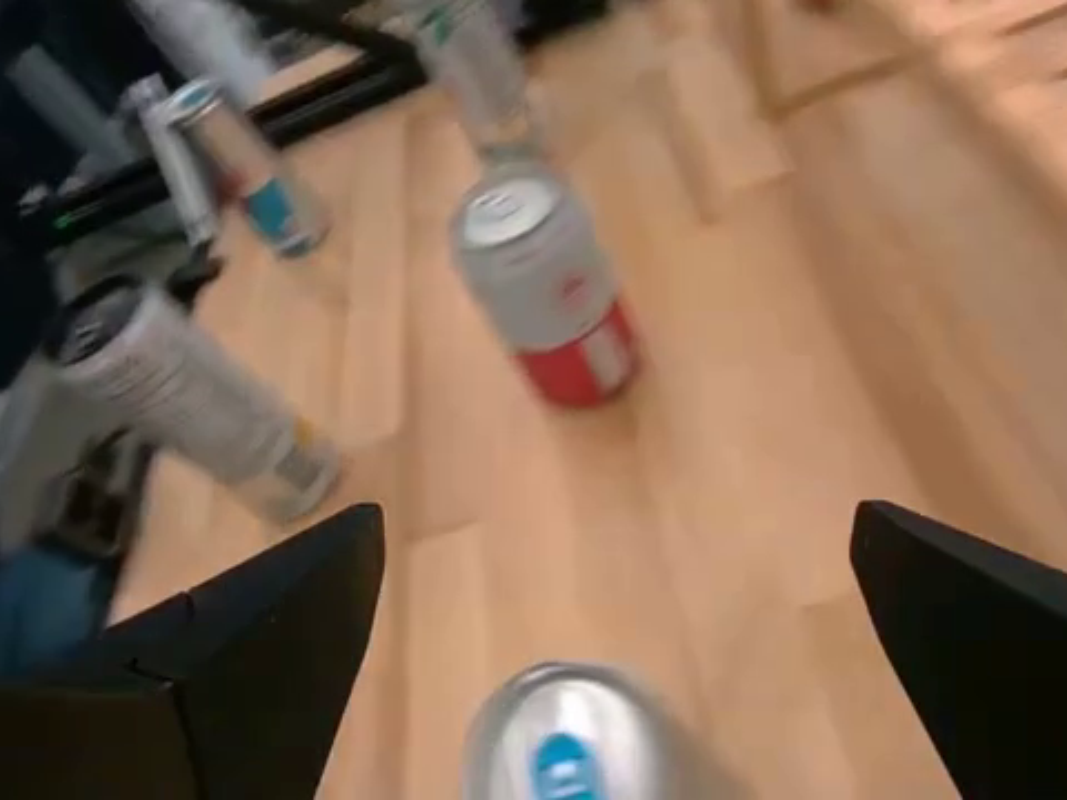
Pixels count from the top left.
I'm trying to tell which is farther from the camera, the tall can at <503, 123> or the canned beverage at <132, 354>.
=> the tall can
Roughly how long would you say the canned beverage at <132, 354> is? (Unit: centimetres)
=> 16.1 centimetres
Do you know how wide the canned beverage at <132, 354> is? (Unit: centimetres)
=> 5.1 centimetres
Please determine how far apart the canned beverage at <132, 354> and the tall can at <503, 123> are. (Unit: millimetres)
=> 311 millimetres
